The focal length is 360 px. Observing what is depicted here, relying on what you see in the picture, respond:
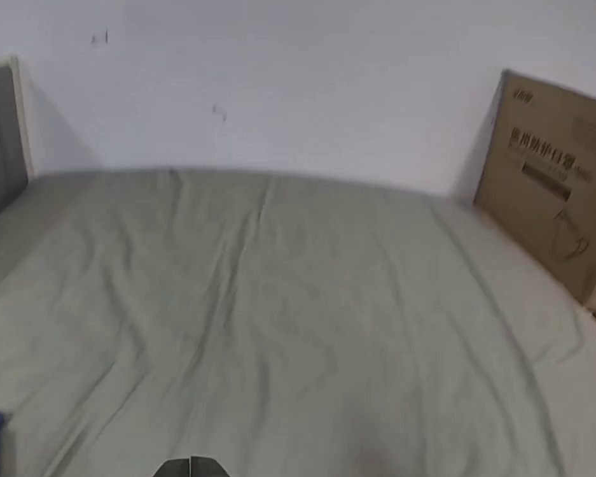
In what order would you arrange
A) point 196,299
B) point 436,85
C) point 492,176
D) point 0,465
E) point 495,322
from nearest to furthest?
point 0,465, point 196,299, point 495,322, point 436,85, point 492,176

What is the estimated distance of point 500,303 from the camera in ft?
2.13

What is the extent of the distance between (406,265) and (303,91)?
23.10 inches

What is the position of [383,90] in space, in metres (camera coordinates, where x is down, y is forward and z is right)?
(-0.443, 1.051, 0.276)

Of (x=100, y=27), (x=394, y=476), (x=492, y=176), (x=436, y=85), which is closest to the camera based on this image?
(x=394, y=476)

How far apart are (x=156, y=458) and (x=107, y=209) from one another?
0.59m

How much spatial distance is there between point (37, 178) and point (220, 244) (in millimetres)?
696

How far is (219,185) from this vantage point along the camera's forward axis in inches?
35.93

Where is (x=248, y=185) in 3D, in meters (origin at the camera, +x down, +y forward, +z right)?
(-0.138, 0.936, -0.124)

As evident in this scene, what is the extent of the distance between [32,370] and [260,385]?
0.26 metres

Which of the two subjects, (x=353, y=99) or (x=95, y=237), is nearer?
(x=95, y=237)

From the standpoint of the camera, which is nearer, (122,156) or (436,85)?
(122,156)

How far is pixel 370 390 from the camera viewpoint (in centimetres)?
39.5

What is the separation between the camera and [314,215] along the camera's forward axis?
82.5cm

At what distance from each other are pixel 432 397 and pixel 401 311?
16.4cm

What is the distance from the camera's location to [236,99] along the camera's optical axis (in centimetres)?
98.1

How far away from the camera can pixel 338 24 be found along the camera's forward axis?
938mm

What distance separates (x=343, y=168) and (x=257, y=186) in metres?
0.32

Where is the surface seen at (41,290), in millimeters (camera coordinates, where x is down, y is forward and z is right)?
(65, 429, -370)

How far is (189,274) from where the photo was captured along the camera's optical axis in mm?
531

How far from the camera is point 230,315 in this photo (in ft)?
1.52

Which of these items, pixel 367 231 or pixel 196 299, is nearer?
pixel 196 299

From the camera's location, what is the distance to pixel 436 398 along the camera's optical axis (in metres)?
0.40
